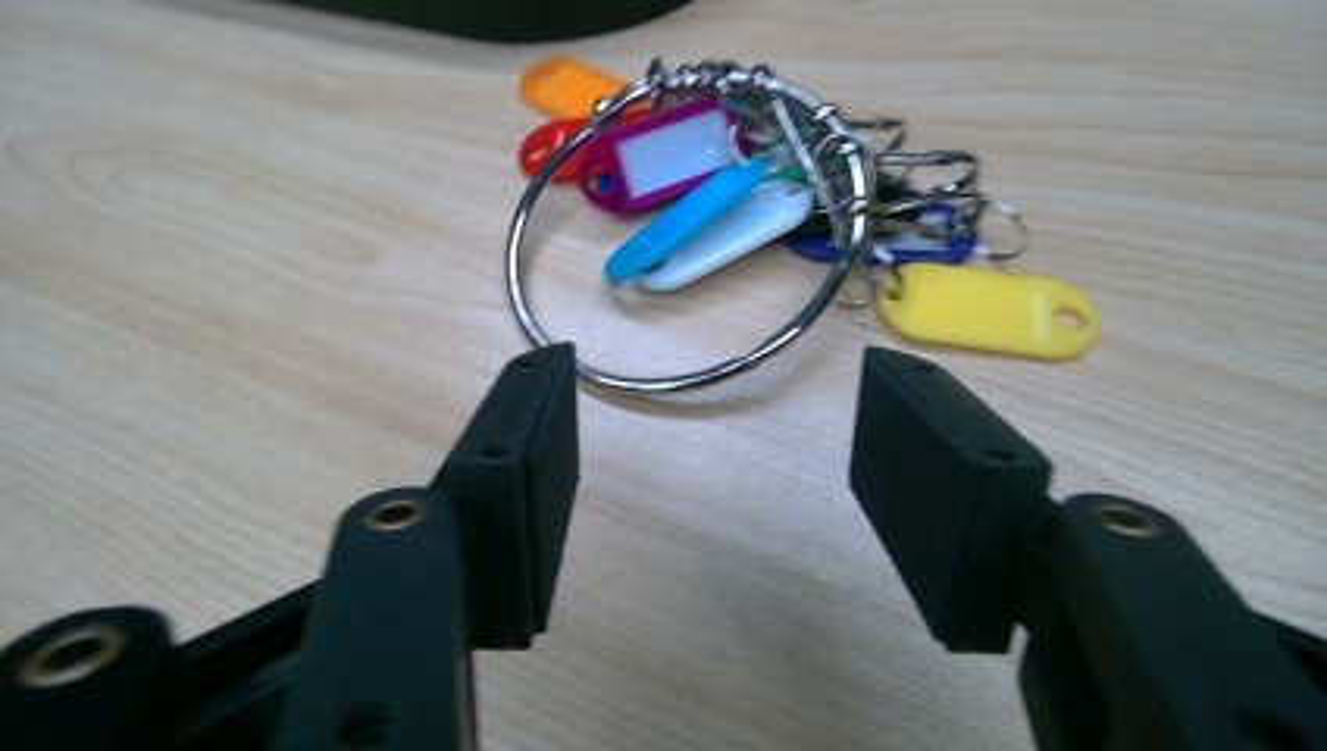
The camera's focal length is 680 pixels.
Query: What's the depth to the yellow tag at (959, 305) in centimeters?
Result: 15.5 cm
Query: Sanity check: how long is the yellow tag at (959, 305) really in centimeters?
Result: 4.7 cm
